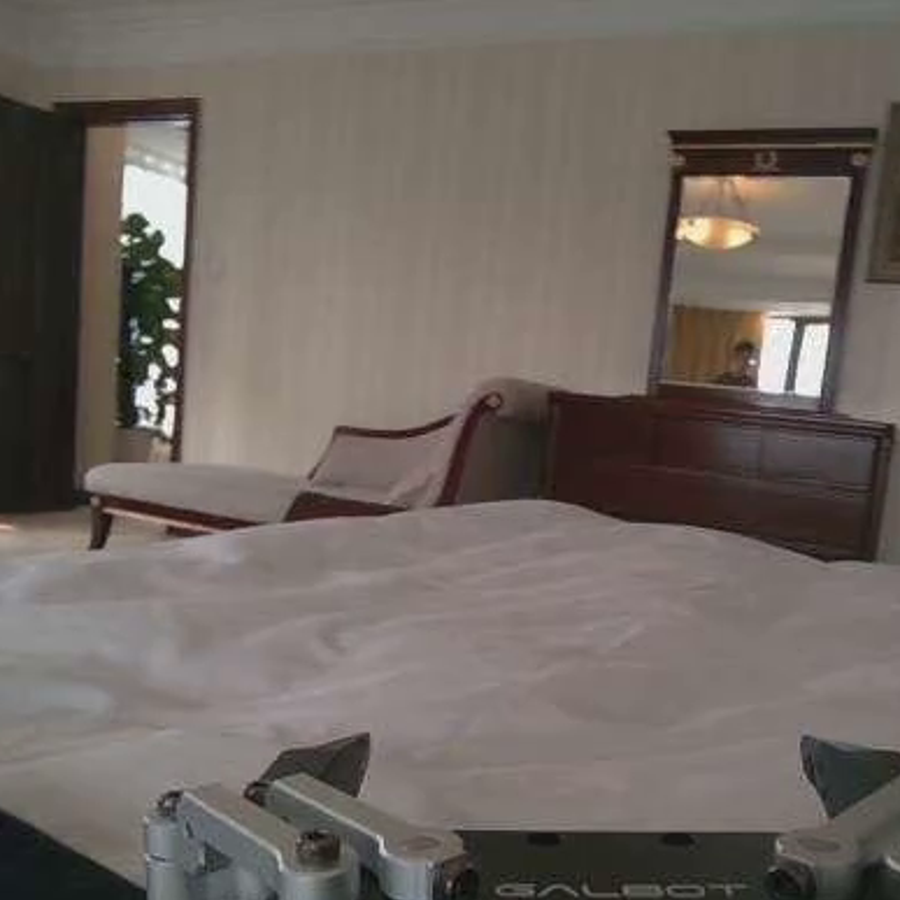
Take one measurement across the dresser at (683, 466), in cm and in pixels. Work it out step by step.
Actual size: about 114.0 cm
Opposite edges: (549, 447), (885, 495)
Size in the image = sqrt((885 - 549)^2 + (495 - 447)^2) = 339 px
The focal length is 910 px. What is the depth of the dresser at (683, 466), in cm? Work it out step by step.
Distance from the camera = focal length * actual size / size in the image = 910 * 114.0 / 339 = 306.0 cm
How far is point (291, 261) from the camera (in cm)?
415.0
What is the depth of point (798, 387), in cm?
334.2
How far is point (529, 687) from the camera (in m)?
0.570
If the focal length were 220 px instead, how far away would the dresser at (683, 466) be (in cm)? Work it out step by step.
Distance from the camera = focal length * actual size / size in the image = 220 * 114.0 / 339 = 74.0 cm
